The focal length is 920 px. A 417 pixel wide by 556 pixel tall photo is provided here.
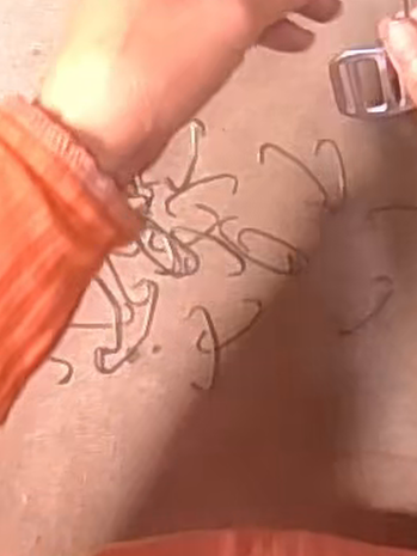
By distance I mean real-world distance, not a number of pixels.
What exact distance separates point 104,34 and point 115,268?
0.192 metres

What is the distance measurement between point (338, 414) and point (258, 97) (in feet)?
0.524

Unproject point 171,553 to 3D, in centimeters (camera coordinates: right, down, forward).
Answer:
(-1.4, 10.7, 38.3)

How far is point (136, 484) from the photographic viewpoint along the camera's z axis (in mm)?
459

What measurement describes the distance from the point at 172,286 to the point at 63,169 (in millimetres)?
195

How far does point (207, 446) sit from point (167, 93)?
8.96 inches

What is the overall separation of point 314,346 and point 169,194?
0.102m

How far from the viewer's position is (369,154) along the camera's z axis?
45.2 cm

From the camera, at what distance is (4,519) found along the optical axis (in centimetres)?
45.2

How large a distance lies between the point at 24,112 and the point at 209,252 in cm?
19.8

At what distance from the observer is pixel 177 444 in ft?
1.503

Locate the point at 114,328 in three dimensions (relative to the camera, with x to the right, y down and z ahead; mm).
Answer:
(-45, 23, 453)

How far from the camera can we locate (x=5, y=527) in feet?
1.484

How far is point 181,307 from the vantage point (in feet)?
1.492

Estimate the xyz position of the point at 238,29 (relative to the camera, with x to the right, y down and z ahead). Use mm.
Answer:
(9, -77, 280)

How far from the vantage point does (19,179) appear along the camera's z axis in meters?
0.263

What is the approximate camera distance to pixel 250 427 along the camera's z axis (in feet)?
1.500

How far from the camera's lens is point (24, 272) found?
0.269m
